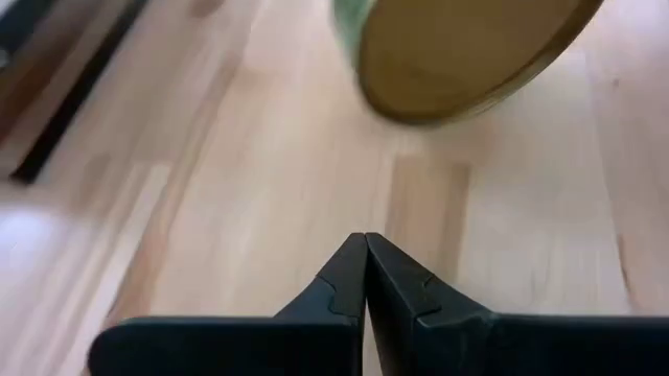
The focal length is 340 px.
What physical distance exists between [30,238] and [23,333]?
3.7cm

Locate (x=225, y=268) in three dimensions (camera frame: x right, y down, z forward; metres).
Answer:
(-0.041, 0.029, 0.125)

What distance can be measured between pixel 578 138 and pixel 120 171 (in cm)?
19.4

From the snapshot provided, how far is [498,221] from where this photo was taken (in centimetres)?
12.6

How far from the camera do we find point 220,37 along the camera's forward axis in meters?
0.178

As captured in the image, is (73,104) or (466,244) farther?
(73,104)

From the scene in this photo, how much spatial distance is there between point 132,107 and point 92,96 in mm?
24

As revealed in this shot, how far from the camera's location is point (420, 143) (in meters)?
0.142

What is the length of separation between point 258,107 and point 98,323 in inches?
4.15

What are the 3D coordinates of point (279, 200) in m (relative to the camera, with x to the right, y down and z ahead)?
(-0.023, 0.004, 0.135)

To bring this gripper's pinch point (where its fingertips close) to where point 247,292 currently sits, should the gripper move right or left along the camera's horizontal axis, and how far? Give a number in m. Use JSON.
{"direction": "left", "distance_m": 0.042}

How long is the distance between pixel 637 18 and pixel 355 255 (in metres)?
0.191

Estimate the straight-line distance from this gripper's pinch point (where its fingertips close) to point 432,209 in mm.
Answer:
35

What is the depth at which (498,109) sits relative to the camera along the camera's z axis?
147 millimetres

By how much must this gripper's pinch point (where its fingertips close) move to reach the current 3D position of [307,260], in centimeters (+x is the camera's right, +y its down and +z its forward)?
(-2.1, 0.6, 1.5)

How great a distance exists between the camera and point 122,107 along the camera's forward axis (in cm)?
16.1

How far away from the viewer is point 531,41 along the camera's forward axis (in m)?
0.122

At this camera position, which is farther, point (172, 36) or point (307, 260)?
point (172, 36)

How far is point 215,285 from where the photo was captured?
0.401ft

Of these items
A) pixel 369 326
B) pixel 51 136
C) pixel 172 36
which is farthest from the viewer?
pixel 172 36

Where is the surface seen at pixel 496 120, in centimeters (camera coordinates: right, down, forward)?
(6.8, -3.0, 14.5)

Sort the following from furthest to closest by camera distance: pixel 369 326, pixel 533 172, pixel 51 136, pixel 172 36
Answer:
pixel 172 36, pixel 51 136, pixel 533 172, pixel 369 326

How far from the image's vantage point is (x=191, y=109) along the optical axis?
158 mm

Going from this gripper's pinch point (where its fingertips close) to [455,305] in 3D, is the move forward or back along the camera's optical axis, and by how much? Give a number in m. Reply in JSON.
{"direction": "back", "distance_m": 0.048}

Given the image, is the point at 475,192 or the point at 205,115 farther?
the point at 205,115

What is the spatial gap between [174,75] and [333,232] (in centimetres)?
11.6

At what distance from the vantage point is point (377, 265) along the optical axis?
0.083 m
